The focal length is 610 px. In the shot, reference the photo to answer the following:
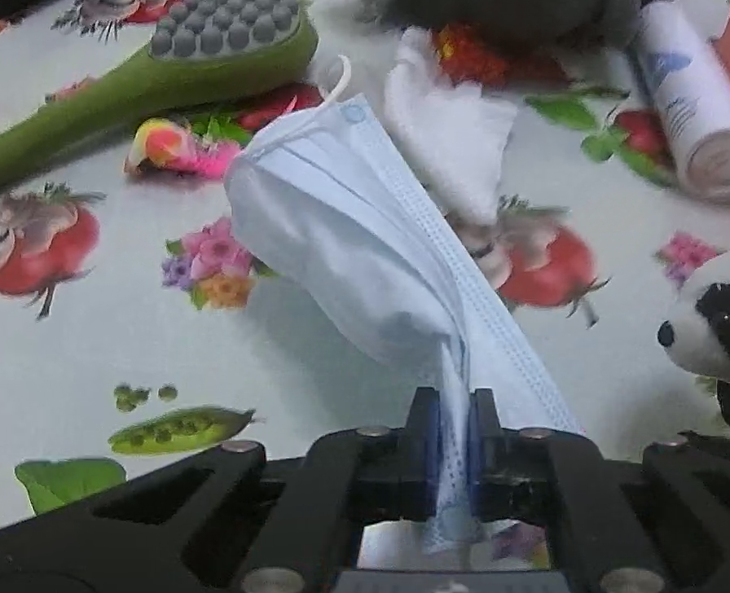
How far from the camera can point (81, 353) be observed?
24.3 centimetres

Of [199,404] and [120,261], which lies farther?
[120,261]

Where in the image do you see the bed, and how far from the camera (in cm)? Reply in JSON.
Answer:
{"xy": [8, 370], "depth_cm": 23.3}

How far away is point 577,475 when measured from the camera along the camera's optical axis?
0.284 feet

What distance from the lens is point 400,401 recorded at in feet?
0.787

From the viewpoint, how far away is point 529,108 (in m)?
0.383

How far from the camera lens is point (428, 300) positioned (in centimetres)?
16.3

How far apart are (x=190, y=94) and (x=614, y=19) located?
295mm

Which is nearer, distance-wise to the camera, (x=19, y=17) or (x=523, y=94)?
(x=523, y=94)

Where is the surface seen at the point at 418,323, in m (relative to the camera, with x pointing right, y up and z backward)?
(0.014, -0.007, -0.162)

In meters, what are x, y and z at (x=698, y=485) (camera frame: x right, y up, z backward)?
(0.048, -0.029, -0.077)

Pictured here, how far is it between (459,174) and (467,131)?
0.048 m

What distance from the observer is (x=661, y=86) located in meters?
0.367

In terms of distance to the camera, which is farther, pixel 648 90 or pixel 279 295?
pixel 648 90

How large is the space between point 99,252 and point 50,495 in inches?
4.88

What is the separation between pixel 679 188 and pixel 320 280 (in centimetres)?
27.6

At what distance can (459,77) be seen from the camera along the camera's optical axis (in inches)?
15.13

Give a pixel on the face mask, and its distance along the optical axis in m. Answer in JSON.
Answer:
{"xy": [342, 231], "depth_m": 0.182}

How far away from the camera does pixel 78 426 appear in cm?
22.1
